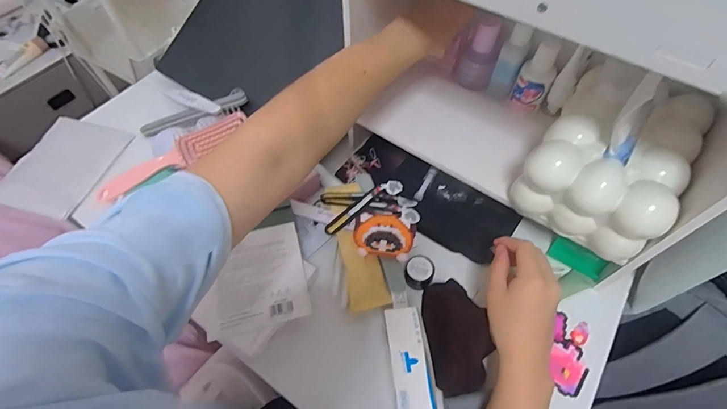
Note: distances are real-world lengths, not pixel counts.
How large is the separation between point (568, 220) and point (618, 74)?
152 millimetres

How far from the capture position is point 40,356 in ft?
0.549

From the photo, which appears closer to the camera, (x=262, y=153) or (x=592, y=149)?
(x=262, y=153)

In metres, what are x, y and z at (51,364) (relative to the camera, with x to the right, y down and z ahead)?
(-0.140, 0.072, 0.169)

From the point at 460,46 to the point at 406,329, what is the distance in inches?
15.28

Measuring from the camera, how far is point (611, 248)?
378 millimetres

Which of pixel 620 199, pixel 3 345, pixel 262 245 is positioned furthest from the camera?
pixel 262 245

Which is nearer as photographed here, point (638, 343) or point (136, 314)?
point (136, 314)

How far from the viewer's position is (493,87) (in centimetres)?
52.0

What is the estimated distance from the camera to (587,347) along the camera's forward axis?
1.356 ft

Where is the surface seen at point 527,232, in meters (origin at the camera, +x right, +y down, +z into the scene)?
(0.215, 0.036, 0.492)

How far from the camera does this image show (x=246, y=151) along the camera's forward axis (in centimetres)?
30.1

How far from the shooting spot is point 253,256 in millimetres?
444

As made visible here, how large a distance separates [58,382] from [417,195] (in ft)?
1.323

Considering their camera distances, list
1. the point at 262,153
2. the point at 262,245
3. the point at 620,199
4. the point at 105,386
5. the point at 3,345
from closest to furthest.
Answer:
1. the point at 3,345
2. the point at 105,386
3. the point at 262,153
4. the point at 620,199
5. the point at 262,245

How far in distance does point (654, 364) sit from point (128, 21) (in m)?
1.292

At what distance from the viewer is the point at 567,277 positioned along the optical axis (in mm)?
457

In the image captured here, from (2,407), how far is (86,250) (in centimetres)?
8.0

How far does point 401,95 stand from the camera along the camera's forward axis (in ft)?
1.704

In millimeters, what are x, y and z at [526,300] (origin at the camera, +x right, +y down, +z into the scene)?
(146, 87, 339)

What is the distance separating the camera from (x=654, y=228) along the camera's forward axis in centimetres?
33.5

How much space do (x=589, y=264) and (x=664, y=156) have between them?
15.5 cm

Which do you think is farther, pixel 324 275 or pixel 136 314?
pixel 324 275
